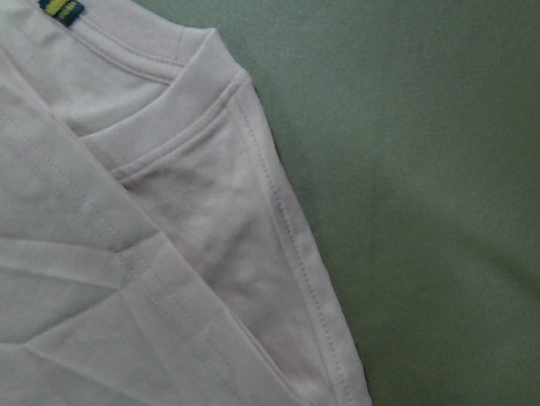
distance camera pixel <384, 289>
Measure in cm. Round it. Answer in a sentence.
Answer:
Seen from the camera, pixel <384, 289> lies at a depth of 16 cm.
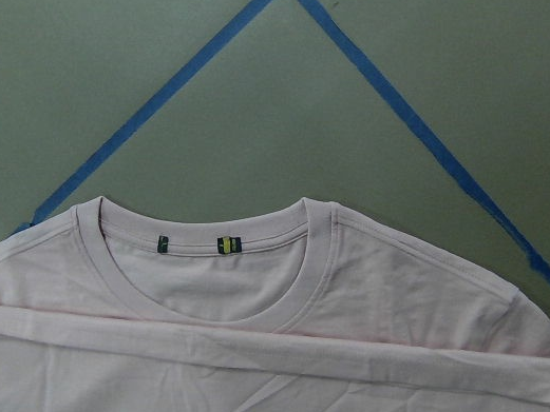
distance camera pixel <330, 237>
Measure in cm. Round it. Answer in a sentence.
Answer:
Seen from the camera, pixel <330, 237> lies at a depth of 34 cm.
